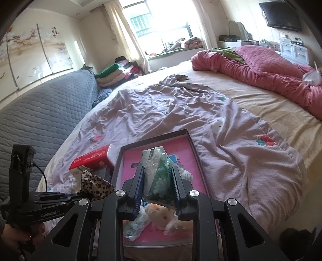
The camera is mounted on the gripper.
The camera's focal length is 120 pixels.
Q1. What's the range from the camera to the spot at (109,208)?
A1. 60 mm

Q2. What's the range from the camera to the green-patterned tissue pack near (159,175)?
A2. 108 mm

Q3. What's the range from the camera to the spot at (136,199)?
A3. 76 mm

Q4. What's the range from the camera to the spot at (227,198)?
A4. 202 mm

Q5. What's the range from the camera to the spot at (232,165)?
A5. 245 mm

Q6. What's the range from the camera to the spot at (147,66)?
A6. 2328 mm

